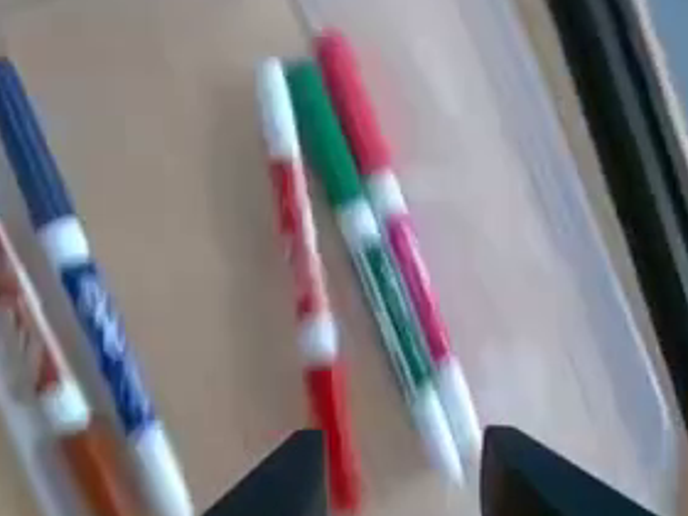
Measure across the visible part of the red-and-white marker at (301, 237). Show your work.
Real size ≈ 13.7 cm
Endpoints: (272, 59), (347, 512)
Size in pixels = √((347 − 272)² + (512 − 59)²) = 459 px
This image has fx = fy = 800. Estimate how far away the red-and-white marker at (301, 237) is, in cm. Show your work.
Distance = focal length × real size ÷ size in pixels = 800 × 13.7 ÷ 459 = 23.9 cm
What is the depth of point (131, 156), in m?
0.23
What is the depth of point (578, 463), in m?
0.27
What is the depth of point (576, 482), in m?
0.09
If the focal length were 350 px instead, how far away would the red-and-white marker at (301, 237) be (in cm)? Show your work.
Distance = focal length × real size ÷ size in pixels = 350 × 13.7 ÷ 459 = 10.4 cm
